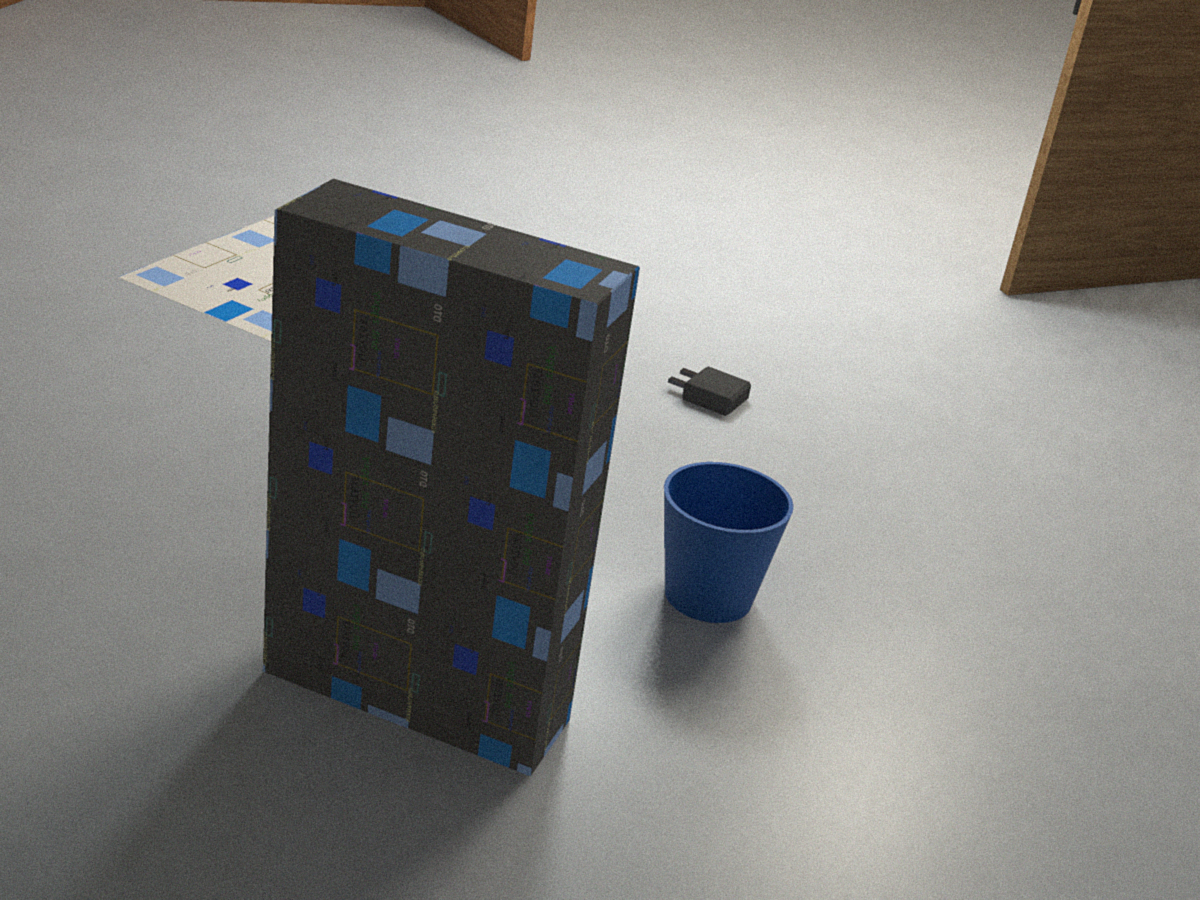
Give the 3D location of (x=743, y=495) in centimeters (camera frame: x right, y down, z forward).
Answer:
(10.0, 3.2, 107.7)

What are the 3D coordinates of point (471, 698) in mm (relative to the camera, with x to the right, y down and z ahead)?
(-74, 143, 889)

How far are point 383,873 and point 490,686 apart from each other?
12.0 cm

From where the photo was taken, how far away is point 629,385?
4.381ft

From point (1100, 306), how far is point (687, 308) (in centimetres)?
46.5

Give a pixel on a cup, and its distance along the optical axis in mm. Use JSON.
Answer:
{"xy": [714, 555], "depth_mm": 1013}

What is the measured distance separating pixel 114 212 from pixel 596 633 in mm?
761

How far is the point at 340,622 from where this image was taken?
903 millimetres

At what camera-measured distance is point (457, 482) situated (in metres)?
0.82

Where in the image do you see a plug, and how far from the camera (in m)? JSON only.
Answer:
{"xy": [713, 389], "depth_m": 1.310}

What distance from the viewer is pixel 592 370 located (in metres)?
0.77

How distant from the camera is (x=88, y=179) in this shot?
5.149ft

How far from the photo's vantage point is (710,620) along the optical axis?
1.05 metres

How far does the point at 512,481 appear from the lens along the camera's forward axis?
81.1cm

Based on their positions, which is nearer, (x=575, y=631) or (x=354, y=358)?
(x=354, y=358)

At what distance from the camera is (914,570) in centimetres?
114.1

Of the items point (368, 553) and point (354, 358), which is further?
point (368, 553)

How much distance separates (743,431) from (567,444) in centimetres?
52.2

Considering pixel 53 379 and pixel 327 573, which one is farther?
pixel 53 379
